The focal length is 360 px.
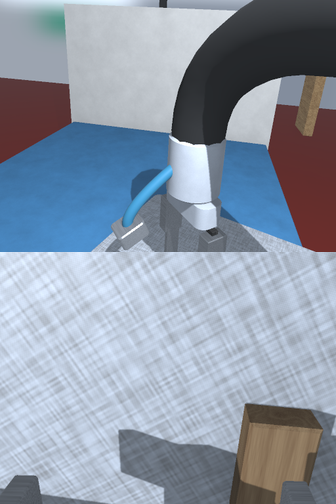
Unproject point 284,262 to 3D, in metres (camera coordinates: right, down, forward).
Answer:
(0.044, -0.043, 0.133)

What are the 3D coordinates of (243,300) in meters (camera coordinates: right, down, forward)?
(0.029, -0.030, 0.139)

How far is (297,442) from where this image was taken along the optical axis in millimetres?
134

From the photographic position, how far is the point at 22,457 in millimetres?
173

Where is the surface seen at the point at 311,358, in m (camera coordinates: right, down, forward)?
(0.059, -0.008, 0.143)

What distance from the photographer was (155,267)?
0.452 feet

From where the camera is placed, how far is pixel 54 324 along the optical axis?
14.9 centimetres

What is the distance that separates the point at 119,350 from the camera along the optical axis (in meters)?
0.15

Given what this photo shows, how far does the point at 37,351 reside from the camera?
0.15 meters

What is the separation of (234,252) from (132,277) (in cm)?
4.0

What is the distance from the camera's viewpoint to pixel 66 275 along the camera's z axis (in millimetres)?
142

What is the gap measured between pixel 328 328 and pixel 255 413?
44 mm

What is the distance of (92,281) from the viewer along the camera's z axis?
5.59 inches

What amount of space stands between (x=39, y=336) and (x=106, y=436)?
0.170 feet

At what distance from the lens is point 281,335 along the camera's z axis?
0.14 m
